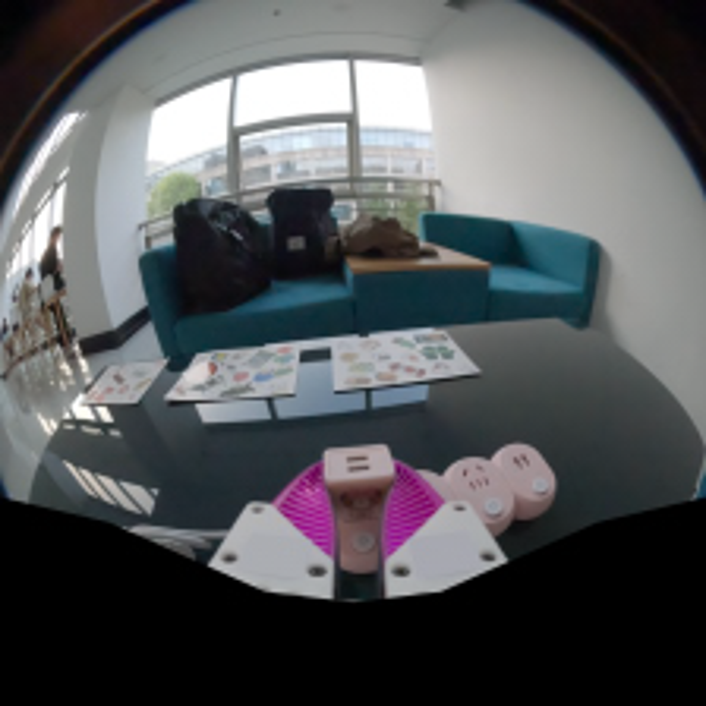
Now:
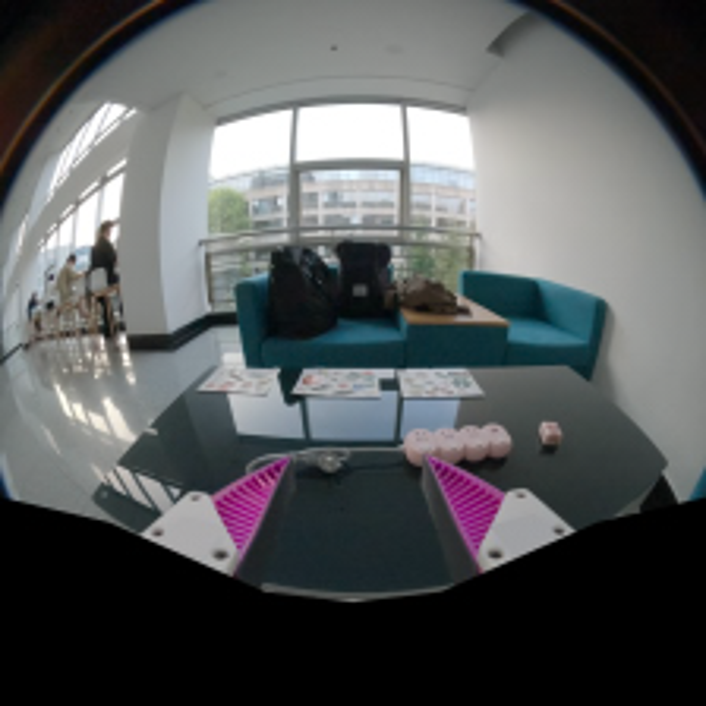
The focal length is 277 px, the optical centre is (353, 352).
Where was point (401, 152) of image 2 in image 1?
[349, 105]
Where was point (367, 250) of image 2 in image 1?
[302, 196]
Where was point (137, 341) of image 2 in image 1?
[87, 344]
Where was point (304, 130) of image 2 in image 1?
[243, 96]
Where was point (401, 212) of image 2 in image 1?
[352, 165]
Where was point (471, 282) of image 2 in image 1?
[433, 226]
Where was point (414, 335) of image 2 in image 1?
[364, 288]
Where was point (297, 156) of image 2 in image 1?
[236, 121]
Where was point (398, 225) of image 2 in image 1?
[348, 177]
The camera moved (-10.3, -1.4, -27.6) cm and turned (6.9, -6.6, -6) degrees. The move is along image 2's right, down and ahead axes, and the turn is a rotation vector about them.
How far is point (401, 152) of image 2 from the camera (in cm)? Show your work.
Match in image 1: (349, 105)
Lens distortion: too large to triangulate
Depth by eye ≈ 256.1 cm
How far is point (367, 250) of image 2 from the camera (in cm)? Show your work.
Match in image 1: (302, 196)
Lens distortion: too large to triangulate
Depth by eye ≈ 145.5 cm
